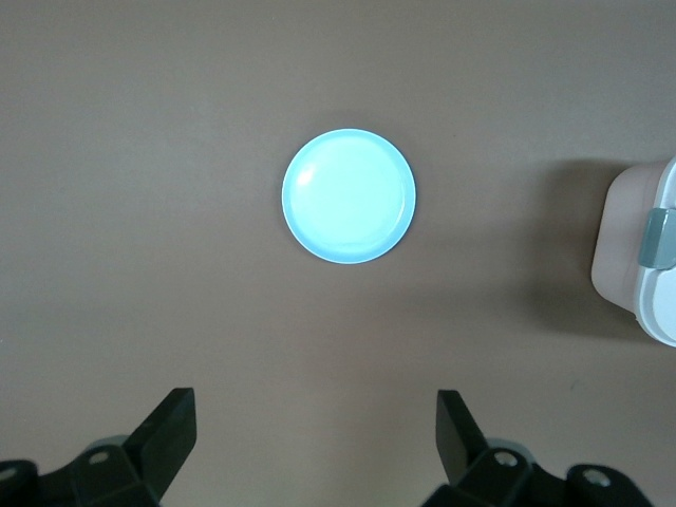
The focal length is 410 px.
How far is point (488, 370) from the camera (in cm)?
62.2
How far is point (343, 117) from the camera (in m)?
0.570
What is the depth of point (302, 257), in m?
0.600
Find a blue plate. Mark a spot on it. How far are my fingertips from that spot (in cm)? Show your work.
Where the fingertips would meet: at (315, 412), depth ≈ 16.4 cm
Blue plate: at (349, 189), depth ≈ 58.0 cm
Forward = object depth - fingertip depth = 58.0 - 16.4 = 41.6 cm
Right of the fingertips ≈ 2.1 cm
Down from the fingertips ≈ -15.9 cm
Total distance = sqrt(forward^2 + right^2 + down^2) = sqrt(41.6^2 + 2.1^2 + (-15.9)^2) = 44.6 cm
